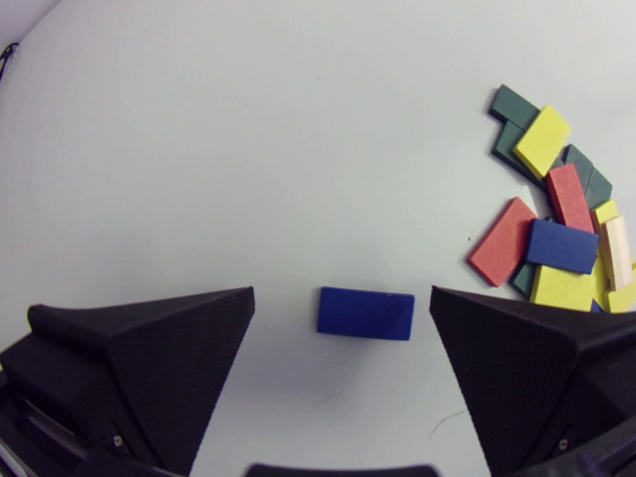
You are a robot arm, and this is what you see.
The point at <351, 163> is 0 cm above the table.
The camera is 14 cm above the table.
